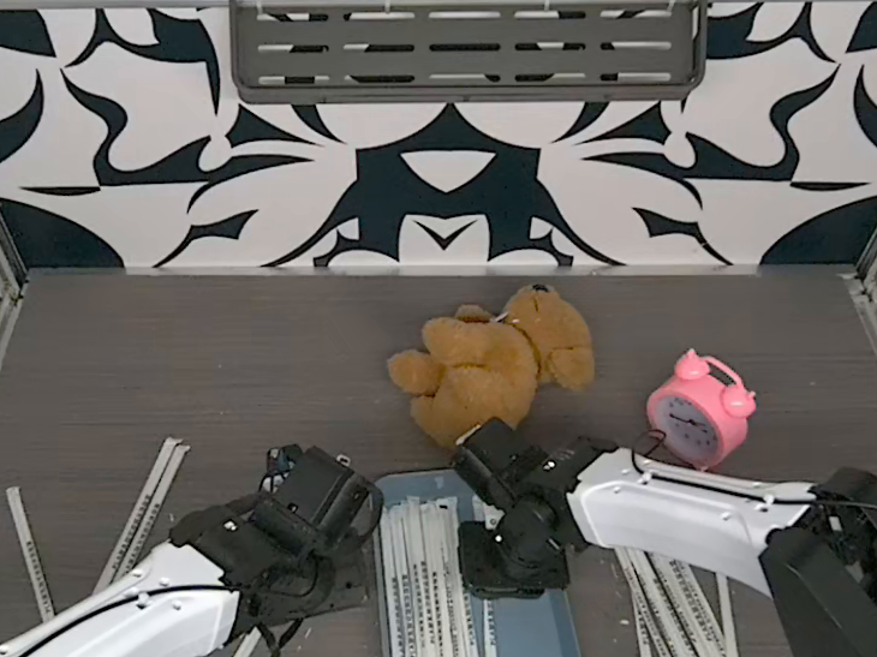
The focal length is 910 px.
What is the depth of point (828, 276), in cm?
126.4
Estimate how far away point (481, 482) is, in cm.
78.5
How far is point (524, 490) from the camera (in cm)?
71.0
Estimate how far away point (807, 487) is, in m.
0.558
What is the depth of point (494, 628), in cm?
91.2
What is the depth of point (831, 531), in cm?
55.9
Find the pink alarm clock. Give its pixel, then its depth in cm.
(703, 399), 98.1 cm
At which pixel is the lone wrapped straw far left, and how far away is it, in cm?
(17, 506), 100.2 cm
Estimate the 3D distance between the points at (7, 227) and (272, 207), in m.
0.354
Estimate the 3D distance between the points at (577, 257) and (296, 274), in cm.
39.2
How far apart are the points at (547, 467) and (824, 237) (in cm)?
73.9
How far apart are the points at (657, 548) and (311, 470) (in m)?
0.251
